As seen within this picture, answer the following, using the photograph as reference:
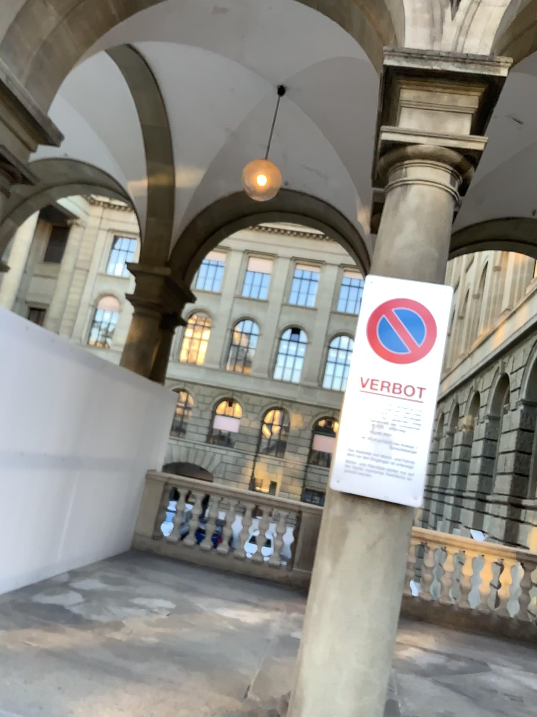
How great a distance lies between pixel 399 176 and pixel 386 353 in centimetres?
91

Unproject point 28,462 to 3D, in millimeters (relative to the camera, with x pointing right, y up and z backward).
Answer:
(-1932, -896, -4844)

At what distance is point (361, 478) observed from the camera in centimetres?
265

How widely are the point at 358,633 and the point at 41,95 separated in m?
4.02

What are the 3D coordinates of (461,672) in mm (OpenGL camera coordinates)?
(1605, -2656, -4973)

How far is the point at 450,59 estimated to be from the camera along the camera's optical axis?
9.66ft

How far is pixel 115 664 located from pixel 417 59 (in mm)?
3859

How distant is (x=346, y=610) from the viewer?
2.59 metres

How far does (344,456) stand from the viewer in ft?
8.87

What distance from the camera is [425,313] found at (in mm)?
2756

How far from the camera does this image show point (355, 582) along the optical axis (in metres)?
2.60

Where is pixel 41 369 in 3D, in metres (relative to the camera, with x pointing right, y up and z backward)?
(-1.80, -0.15, -4.78)

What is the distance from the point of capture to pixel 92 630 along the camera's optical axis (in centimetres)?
420

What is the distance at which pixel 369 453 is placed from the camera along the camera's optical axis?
8.75 feet

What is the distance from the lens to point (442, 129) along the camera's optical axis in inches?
116

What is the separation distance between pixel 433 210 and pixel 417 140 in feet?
1.15

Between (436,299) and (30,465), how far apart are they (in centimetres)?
362

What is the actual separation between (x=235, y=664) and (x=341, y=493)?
2202 millimetres
